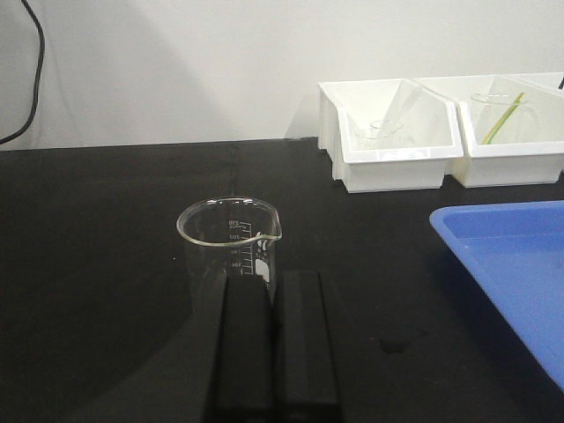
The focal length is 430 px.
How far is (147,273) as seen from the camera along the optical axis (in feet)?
1.446

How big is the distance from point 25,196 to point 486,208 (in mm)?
603

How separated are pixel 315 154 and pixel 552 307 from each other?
436mm

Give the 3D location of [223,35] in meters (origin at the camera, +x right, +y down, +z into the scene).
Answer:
(-0.083, -0.272, 0.750)

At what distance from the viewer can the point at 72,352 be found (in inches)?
13.70

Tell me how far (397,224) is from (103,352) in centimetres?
34.3

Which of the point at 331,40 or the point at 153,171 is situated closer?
the point at 153,171

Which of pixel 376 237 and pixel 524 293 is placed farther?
pixel 376 237

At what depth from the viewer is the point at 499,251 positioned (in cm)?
45.3

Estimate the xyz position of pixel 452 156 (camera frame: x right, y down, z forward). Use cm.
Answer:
(23.1, -4.7, 55.7)

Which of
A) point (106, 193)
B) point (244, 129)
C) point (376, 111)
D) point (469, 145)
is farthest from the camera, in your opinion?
point (244, 129)

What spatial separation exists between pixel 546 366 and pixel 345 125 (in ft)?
1.170

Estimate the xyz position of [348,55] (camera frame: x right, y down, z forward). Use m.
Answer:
(0.137, -0.246, 0.778)

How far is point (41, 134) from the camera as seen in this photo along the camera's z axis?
2.611 ft

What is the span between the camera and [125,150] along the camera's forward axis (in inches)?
31.05

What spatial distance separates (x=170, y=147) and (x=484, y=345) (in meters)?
0.612

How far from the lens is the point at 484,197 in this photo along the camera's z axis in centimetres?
57.2

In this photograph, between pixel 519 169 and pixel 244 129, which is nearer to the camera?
pixel 519 169

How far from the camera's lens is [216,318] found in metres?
0.091

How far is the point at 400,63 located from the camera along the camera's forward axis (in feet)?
2.592

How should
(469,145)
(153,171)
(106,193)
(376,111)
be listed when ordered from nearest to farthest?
(469,145) → (106,193) → (153,171) → (376,111)

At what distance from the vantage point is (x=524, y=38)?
78.7 cm

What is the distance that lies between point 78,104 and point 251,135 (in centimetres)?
31.3
